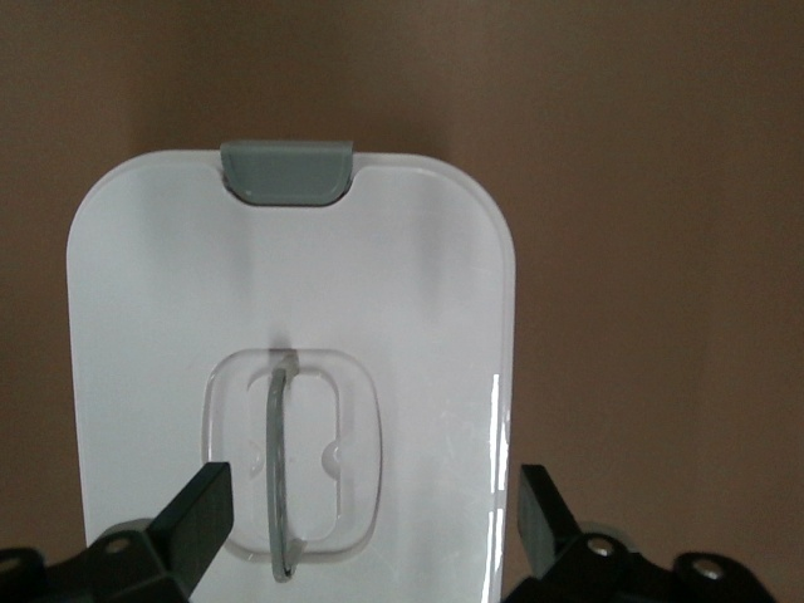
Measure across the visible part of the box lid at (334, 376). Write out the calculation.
True size ≈ 23.7 cm
Opposite edges: (73, 376), (511, 376)
Apparent size = 511 − 73 = 438 px
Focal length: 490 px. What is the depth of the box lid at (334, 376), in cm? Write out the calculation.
Depth = focal length × true size ÷ apparent size = 490 × 23.7 ÷ 438 = 26.5 cm
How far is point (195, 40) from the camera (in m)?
0.38
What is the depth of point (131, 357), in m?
0.26
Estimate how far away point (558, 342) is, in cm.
41.9
